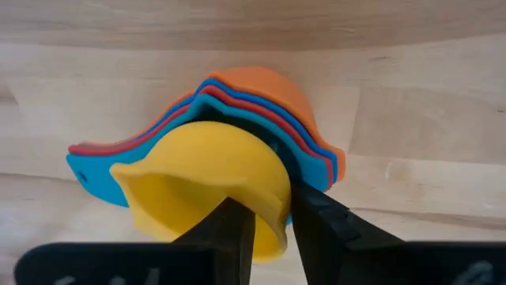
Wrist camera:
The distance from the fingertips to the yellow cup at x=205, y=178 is 0.035 metres.
